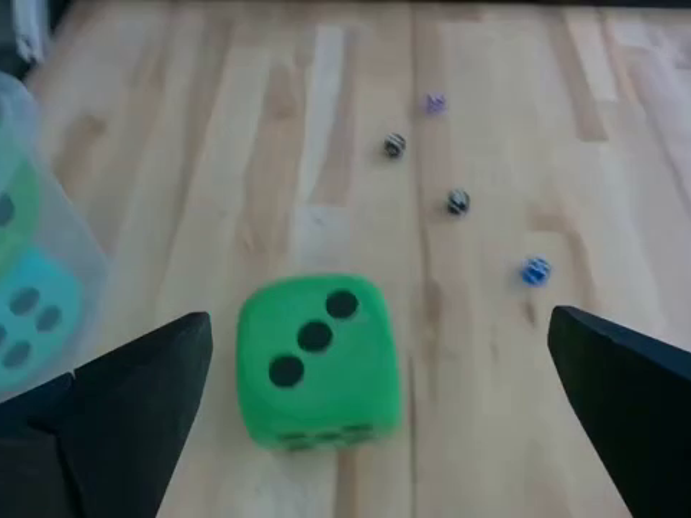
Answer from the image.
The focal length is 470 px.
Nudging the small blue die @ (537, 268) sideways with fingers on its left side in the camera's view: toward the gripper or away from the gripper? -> Away from the gripper.
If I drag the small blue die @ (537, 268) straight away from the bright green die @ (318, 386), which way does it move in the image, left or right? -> Right.
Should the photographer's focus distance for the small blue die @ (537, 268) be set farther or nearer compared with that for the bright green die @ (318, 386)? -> Farther.
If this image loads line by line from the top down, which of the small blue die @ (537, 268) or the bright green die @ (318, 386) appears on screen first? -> The small blue die.
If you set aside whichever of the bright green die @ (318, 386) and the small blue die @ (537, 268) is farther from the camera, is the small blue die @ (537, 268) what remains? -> No.
